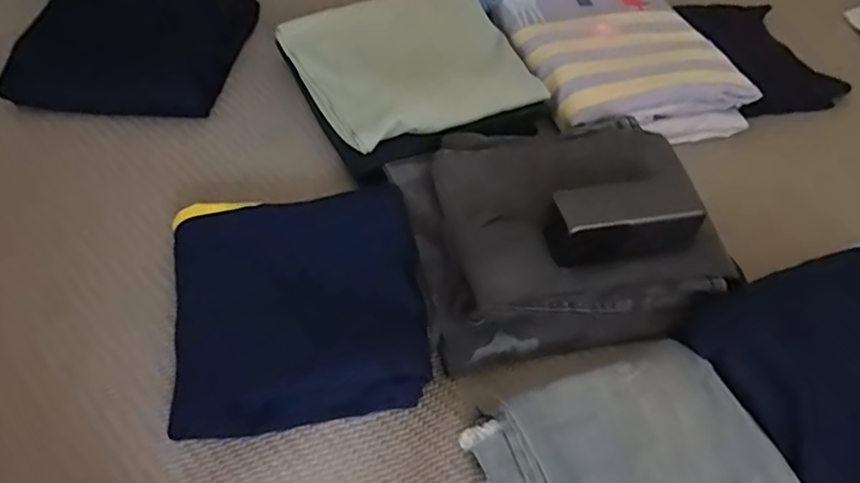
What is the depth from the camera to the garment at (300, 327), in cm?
56.3
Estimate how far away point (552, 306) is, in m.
0.581
